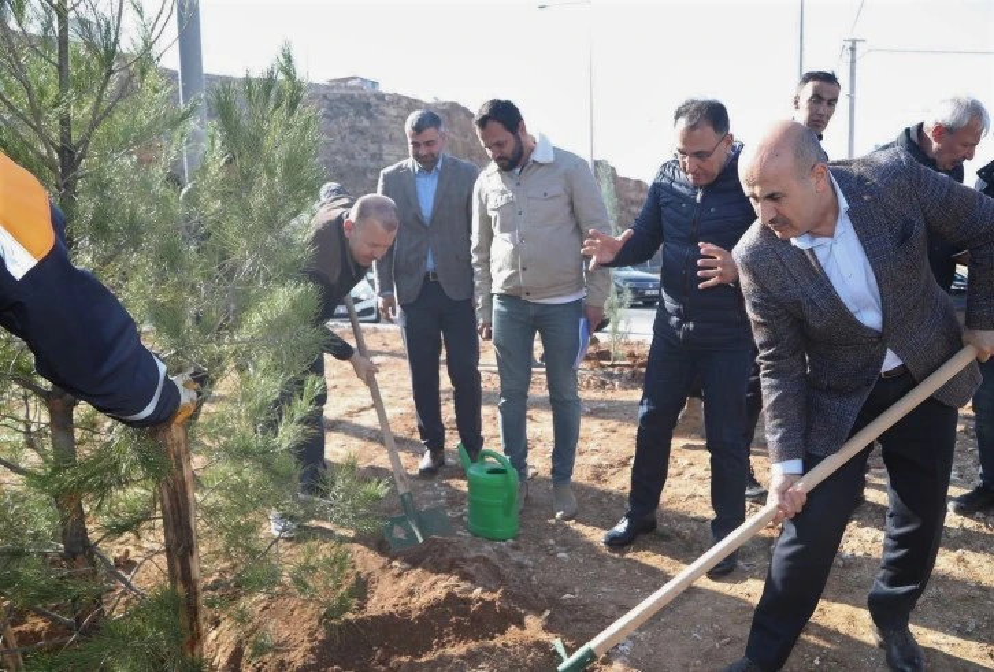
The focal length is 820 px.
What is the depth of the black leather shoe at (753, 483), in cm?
389.5
